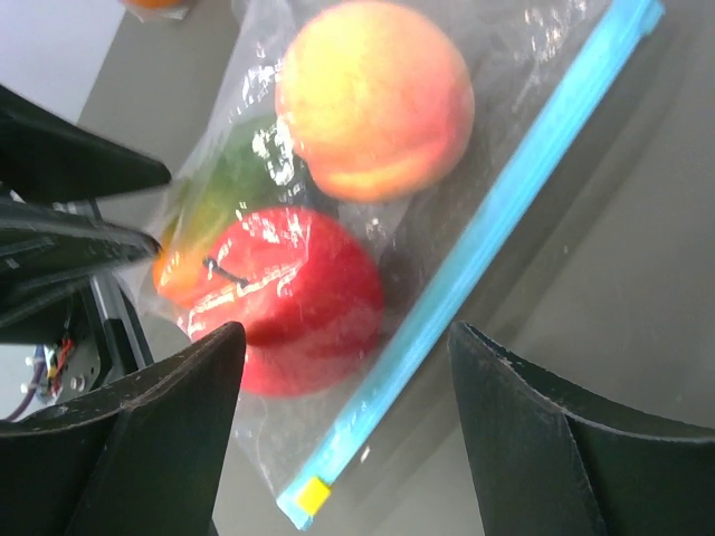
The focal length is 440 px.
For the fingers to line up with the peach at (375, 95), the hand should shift 1.0 cm to the right.
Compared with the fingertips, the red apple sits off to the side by 2.2 cm to the left.
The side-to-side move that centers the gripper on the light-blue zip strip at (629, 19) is 9.0 cm to the right.
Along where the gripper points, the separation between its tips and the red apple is 2.1 cm.
